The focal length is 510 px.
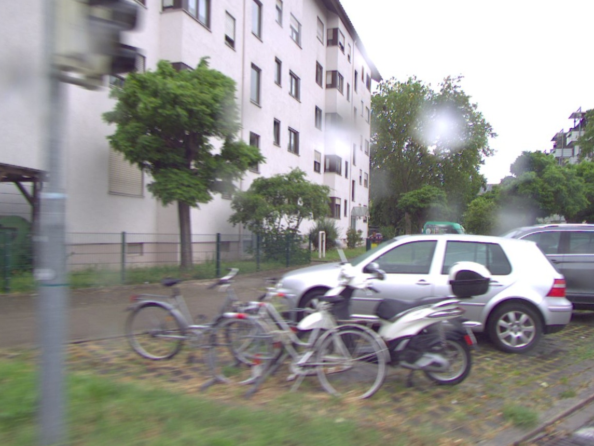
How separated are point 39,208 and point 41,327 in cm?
741

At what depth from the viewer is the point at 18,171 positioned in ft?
36.7

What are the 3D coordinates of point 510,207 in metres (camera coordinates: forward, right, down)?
(24.43, 9.92, -0.66)

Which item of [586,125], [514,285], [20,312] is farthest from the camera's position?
[586,125]

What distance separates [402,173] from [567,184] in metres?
38.8

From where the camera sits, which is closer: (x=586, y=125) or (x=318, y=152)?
(x=318, y=152)

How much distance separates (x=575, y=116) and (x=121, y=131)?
5972 cm

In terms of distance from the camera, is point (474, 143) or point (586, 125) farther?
point (474, 143)

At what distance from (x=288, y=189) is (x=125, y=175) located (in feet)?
19.1

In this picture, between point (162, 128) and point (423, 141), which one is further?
point (423, 141)

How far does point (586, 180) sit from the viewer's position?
26485mm

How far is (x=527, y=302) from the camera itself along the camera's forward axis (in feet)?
21.7

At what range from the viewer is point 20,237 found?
37.5 ft

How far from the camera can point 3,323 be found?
21.9 feet

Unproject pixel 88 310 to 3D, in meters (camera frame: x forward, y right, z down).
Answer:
(7.68, -3.17, 1.28)

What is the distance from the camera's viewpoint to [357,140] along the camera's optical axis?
41.0 meters

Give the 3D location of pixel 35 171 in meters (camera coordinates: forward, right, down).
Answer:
(11.89, -6.13, -1.16)

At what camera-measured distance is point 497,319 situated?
6.69 metres

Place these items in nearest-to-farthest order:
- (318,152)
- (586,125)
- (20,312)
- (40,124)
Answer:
(20,312), (40,124), (318,152), (586,125)

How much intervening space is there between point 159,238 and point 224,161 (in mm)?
5179

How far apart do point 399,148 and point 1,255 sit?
51110mm

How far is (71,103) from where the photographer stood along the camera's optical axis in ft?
10.1

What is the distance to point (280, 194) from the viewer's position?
1986 centimetres
